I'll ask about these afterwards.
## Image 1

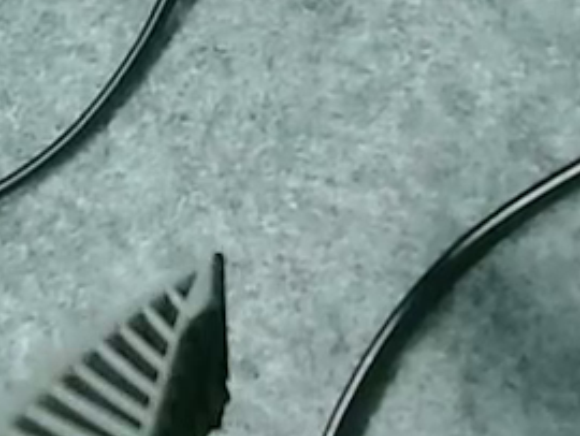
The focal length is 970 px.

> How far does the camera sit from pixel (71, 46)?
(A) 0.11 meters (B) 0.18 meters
(B)
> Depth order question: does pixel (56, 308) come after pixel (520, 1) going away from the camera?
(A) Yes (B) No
(A)
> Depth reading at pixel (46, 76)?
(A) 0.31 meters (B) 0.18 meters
(B)
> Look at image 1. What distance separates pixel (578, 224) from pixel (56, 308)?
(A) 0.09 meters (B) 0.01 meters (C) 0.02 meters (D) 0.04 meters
(A)
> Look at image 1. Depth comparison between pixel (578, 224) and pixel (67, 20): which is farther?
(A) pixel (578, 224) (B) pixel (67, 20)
(B)
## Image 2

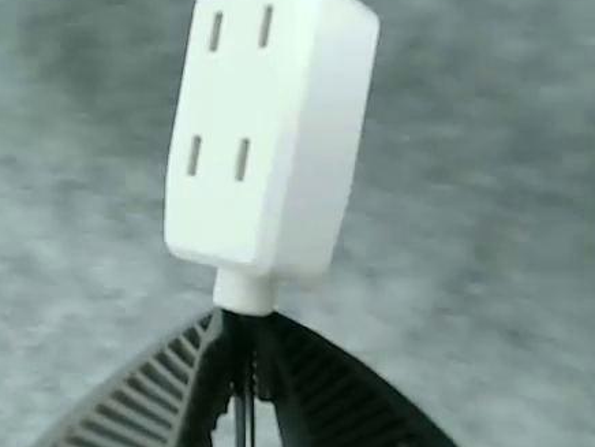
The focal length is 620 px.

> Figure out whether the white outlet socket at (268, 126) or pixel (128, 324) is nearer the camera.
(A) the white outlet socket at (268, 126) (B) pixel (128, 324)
(A)
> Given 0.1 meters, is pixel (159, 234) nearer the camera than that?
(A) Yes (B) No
(B)
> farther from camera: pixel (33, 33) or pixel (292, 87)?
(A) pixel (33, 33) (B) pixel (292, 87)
(A)
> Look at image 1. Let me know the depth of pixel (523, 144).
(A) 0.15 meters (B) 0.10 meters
(A)
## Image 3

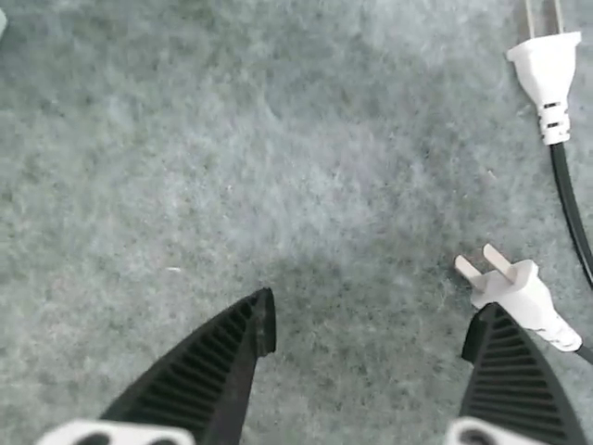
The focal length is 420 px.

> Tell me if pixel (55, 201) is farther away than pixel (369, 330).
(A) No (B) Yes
(A)
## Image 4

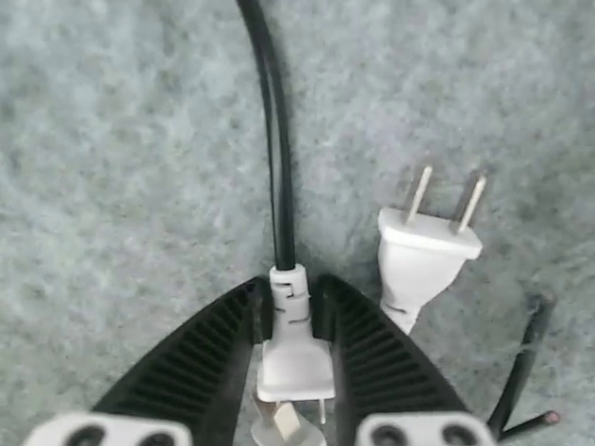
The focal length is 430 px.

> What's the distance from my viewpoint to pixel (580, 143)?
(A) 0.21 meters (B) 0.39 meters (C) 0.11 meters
(C)
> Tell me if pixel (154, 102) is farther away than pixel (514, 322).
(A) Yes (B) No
(B)
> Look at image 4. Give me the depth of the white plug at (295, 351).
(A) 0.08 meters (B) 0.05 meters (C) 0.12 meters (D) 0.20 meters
(C)
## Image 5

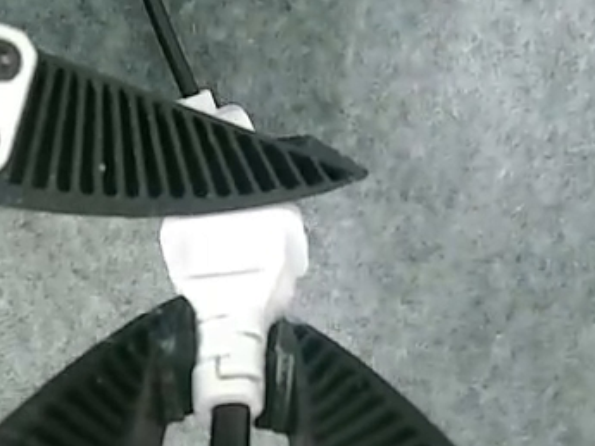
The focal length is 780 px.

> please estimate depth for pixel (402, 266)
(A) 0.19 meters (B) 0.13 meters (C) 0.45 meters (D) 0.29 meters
(D)
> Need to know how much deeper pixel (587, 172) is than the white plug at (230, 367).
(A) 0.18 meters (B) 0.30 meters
(A)
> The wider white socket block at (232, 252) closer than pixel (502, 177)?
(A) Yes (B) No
(A)
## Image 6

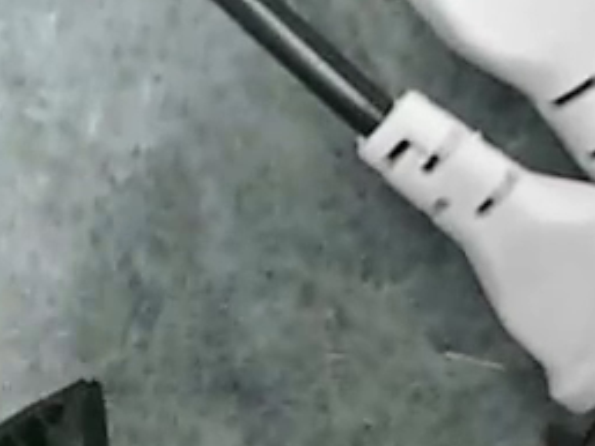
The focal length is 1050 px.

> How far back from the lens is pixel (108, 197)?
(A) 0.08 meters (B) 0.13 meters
(B)
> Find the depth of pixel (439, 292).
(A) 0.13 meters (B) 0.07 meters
(A)
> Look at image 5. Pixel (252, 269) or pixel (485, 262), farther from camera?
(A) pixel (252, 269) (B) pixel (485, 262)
(B)
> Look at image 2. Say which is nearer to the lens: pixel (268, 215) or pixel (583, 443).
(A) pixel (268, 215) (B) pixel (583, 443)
(A)
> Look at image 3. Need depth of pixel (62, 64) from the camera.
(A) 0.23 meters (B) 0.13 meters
(B)
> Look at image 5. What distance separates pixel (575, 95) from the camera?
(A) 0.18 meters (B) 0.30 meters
(B)
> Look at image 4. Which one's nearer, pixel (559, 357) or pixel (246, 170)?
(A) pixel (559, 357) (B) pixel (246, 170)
(B)
